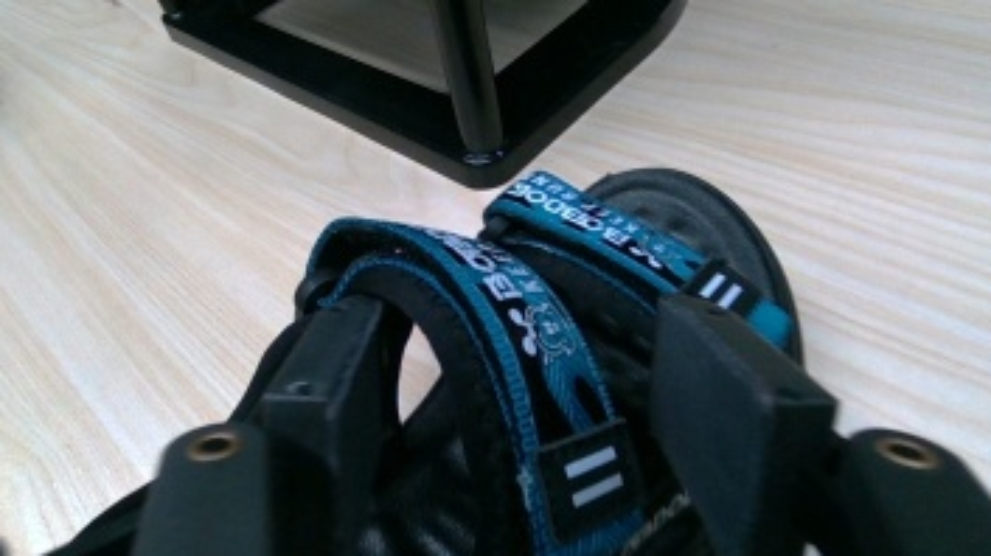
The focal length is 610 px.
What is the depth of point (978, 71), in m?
0.213
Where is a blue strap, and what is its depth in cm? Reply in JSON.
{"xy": [641, 259], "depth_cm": 11.6}
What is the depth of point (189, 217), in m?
0.256
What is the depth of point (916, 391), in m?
0.153
